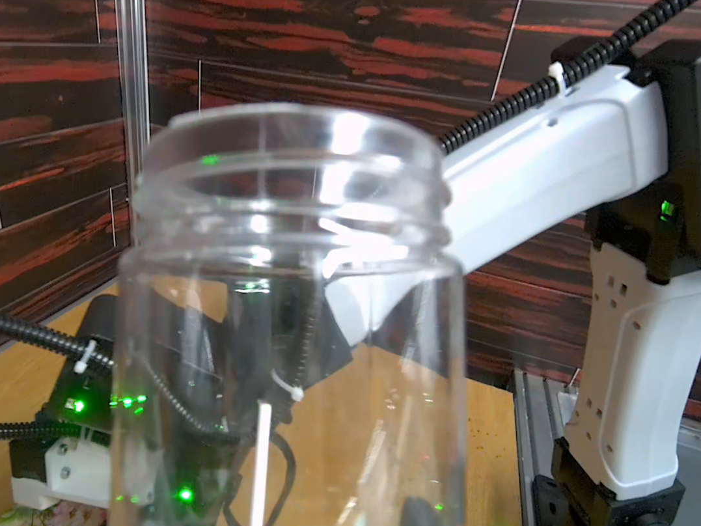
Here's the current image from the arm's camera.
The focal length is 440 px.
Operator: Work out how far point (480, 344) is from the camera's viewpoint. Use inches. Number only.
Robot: 29.6
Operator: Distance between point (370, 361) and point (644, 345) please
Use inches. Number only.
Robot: 12.0
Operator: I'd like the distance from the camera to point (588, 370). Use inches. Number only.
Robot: 14.2
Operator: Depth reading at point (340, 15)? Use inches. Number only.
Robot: 24.7
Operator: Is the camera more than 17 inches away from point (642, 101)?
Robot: No.
